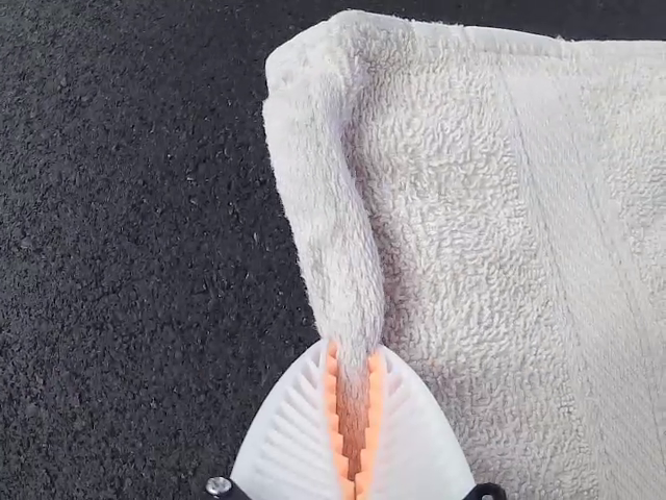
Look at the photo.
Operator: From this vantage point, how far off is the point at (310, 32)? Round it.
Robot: About 13 cm.
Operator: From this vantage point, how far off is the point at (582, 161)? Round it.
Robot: About 14 cm.
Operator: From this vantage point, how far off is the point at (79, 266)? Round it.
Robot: About 12 cm.
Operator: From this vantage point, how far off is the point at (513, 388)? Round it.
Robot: About 12 cm.
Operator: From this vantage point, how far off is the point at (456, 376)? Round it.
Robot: About 12 cm.
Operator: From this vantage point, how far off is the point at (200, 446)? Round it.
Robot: About 11 cm.
